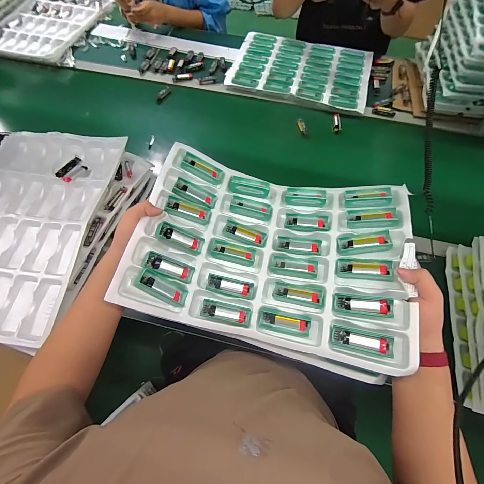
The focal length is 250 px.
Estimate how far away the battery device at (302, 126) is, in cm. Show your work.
Opposite edges: (298, 118), (305, 135)
Real span ~ 5.3 cm
Span in the image = sqrt((305 - 298)**2 + (135 - 118)**2) = 18 px
Distance from the camera = focal length * real span / span in the image = 250 * 5.3 / 18 = 73.6 cm
